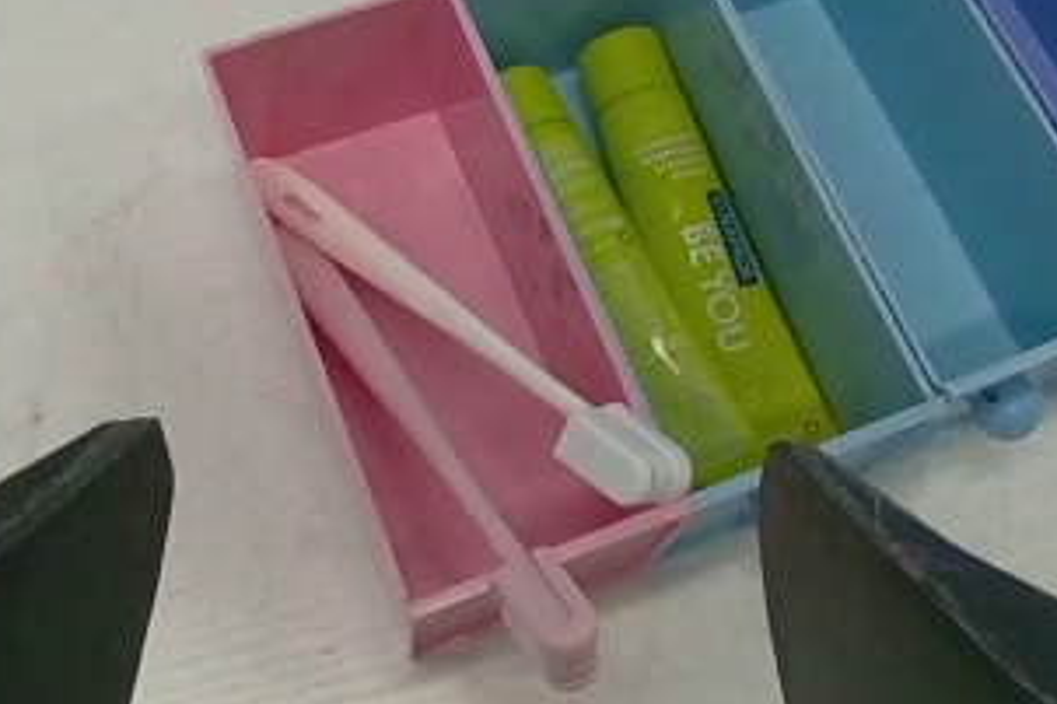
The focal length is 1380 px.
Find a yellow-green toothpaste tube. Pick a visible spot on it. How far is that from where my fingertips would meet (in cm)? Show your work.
Where the fingertips would meet: at (457, 465), depth ≈ 14.9 cm
Yellow-green toothpaste tube: at (694, 236), depth ≈ 41.8 cm
Ahead = object depth − fingertip depth = 41.8 − 14.9 = 26.9 cm
Right of the fingertips ≈ 6.3 cm
Down from the fingertips ≈ -3.8 cm
Straight-line distance = √(ahead² + right² + down²) = √(26.9² + 6.3² + (-3.8)²) = 27.9 cm
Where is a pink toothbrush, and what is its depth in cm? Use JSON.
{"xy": [547, 607], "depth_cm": 30.8}
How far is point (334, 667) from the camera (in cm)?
38.8
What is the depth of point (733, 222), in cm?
42.4
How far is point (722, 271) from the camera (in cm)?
41.7
